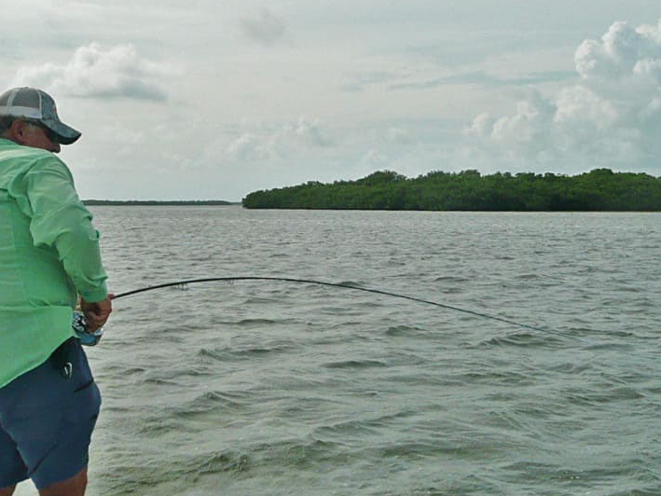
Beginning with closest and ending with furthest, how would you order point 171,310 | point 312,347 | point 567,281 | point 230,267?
point 312,347, point 171,310, point 567,281, point 230,267

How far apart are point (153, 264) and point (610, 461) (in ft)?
69.8

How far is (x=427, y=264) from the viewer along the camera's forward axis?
2699 cm

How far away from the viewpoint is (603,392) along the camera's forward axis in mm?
8308

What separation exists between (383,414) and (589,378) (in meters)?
2.76

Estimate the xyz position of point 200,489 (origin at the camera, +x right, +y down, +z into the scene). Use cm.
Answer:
(-83, 155, 554)

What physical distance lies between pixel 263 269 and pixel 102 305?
21.5m

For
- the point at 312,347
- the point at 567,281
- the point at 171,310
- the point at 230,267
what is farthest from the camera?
the point at 230,267

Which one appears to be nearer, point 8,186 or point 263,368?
point 8,186

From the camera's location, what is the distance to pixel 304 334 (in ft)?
38.9

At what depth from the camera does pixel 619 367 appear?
9.57m

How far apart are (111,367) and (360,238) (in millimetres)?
38429

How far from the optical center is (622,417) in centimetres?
737

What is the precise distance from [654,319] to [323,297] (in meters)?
6.01

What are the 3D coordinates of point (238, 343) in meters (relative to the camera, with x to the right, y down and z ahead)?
(-1.18, 1.23, 11.12)

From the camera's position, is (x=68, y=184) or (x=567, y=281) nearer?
(x=68, y=184)

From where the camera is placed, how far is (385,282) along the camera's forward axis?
20726mm

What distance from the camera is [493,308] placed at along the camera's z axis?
15272 mm

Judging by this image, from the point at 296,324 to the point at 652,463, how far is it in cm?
731

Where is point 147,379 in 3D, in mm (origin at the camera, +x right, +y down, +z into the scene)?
(-1872, 1352, 8878)

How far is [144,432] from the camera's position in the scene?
686cm

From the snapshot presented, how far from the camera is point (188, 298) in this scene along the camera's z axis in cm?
1682

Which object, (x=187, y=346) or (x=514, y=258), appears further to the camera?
(x=514, y=258)
